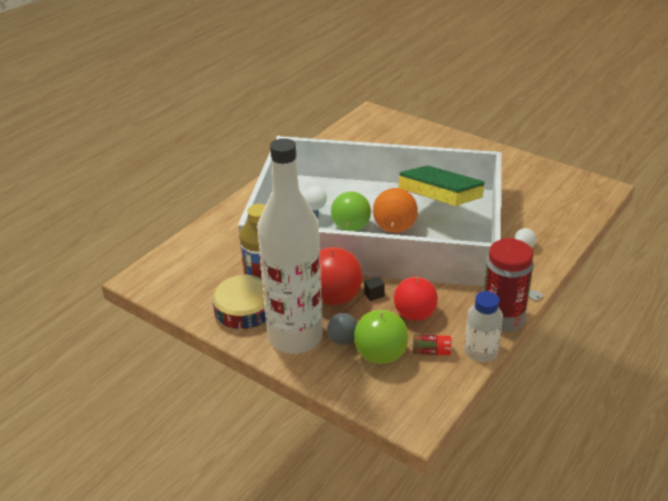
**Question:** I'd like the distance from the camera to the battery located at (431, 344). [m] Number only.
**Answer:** 1.09

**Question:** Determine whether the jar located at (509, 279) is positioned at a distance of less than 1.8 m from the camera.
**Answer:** yes

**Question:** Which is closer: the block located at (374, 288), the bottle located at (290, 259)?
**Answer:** bottle

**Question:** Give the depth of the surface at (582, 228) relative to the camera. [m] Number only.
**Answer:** 1.32

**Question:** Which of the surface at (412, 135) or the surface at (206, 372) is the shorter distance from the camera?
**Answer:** surface at (412, 135)

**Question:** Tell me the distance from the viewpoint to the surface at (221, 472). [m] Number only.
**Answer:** 1.74

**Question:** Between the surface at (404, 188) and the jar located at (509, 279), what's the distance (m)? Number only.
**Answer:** 0.29

